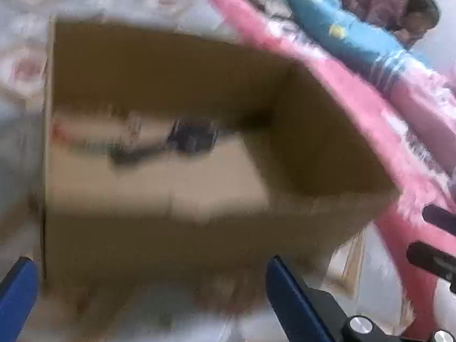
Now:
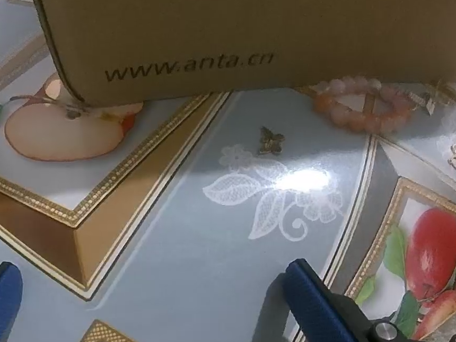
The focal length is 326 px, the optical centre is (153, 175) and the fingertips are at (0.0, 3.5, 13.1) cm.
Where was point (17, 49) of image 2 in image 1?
out of view
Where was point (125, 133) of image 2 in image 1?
[79, 313]
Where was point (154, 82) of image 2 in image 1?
[99, 281]
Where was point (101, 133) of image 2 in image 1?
[63, 309]
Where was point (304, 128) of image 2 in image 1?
[188, 310]
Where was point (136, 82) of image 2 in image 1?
[88, 278]
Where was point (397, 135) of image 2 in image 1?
[252, 310]
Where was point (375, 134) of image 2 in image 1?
[235, 312]
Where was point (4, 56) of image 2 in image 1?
out of view
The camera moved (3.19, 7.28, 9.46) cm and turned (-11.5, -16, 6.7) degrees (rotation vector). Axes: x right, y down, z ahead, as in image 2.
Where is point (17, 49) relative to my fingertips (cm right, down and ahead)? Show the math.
Same point in image 1: out of view, so can't triangulate
Depth ~ 18.7 cm
Right of the camera ~ -8.8 cm
Down from the camera ~ -8.2 cm
From the fingertips = (right, down, depth) - fingertips = (-8.8, -8.2, 18.7) - (0.0, 3.5, 13.1) = (-8.8, -11.7, 5.6) cm
Would the fingertips close on that exact spot? no
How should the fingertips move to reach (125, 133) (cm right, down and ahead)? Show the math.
Same point in image 1: (79, 313)
Lens distortion: too large to triangulate
Depth ~ 14.6 cm
Right of the camera = (x - centre x) * depth / focal length = (125 - 153) * 14.6 / 326 = -1.3 cm
Down from the camera = (y - centre y) * depth / focal length = (133 - 175) * 14.6 / 326 = -1.9 cm
From the fingertips = (right, down, depth) - fingertips = (-1.3, -1.9, 14.6) - (0.0, 3.5, 13.1) = (-1.3, -5.4, 1.5) cm
Would the fingertips close on that exact spot? no
